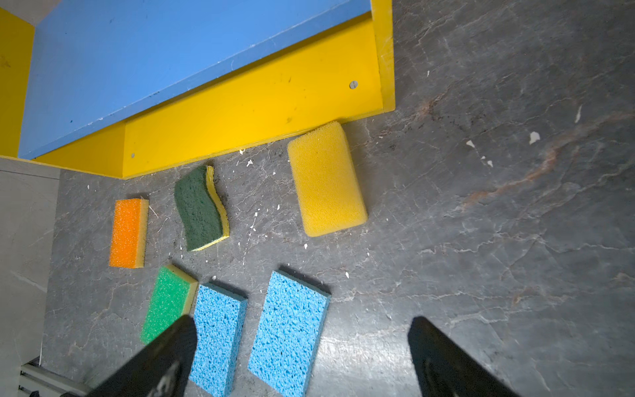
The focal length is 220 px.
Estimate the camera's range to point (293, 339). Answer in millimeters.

258

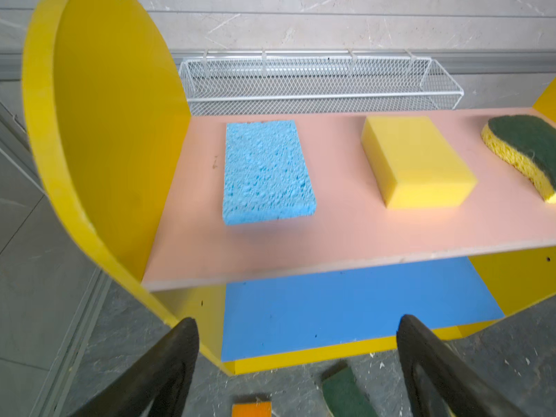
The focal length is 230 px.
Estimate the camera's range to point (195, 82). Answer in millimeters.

387

